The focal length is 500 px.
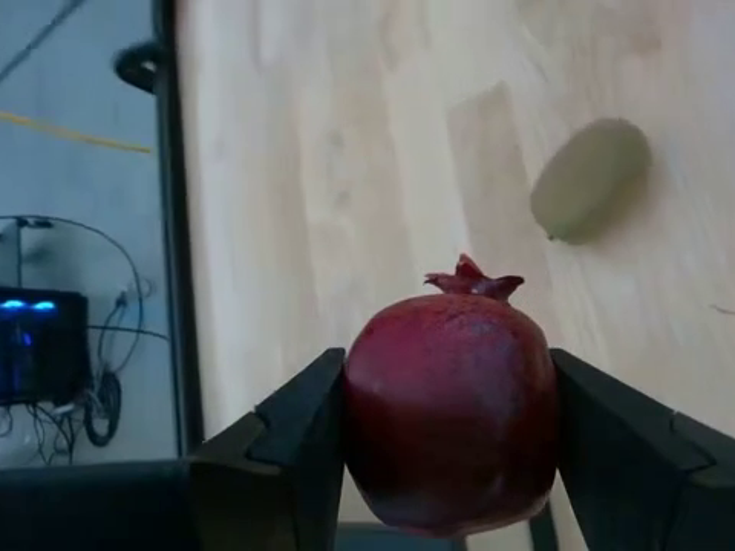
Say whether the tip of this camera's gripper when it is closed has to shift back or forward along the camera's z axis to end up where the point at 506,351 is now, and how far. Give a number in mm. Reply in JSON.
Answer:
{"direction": "back", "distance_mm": 26}

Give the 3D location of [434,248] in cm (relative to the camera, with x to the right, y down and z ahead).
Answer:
(4.8, -1.9, 35.0)

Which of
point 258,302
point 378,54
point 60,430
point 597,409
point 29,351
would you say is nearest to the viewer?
point 597,409

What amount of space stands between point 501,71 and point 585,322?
0.178 meters

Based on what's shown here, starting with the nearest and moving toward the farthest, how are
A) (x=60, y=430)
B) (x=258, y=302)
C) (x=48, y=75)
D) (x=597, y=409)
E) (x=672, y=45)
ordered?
(x=597, y=409) → (x=672, y=45) → (x=258, y=302) → (x=60, y=430) → (x=48, y=75)

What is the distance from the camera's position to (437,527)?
79 mm

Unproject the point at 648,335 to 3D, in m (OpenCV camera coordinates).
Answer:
(0.155, 0.033, 0.261)

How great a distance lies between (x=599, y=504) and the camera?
0.251ft

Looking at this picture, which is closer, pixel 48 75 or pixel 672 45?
pixel 672 45

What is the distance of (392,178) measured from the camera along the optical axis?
1.239ft

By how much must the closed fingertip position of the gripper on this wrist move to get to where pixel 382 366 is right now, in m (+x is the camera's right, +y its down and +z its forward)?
(-0.015, -0.004, -0.023)

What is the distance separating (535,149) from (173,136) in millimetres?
393

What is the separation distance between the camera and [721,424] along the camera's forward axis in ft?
0.776

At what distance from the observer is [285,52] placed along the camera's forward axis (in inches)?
18.22

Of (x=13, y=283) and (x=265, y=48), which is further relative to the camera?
(x=13, y=283)

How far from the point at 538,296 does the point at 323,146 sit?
224 mm

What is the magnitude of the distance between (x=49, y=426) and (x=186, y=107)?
2.479 m

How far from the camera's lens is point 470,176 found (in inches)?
13.32

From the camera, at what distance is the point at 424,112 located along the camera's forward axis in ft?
1.202

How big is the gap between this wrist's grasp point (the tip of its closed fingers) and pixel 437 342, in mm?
27

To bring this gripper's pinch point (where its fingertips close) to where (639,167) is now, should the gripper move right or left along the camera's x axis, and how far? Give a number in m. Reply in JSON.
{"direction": "right", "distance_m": 0.124}

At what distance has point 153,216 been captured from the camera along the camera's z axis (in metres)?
2.145

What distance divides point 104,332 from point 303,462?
2.512m

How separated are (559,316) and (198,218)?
1.221ft

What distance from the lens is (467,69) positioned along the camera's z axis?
1.141 feet

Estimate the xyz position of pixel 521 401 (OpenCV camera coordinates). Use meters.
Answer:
(0.025, 0.021, 0.079)

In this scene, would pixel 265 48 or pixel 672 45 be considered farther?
pixel 265 48
